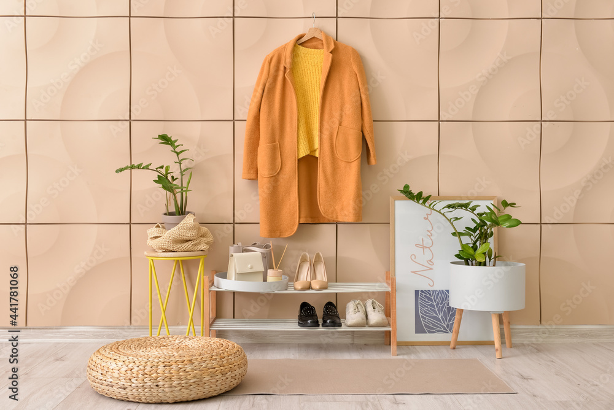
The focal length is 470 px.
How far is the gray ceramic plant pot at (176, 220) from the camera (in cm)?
247.9
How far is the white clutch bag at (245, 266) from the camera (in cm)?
237.3
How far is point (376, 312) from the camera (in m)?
2.396
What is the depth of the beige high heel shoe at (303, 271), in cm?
258.2
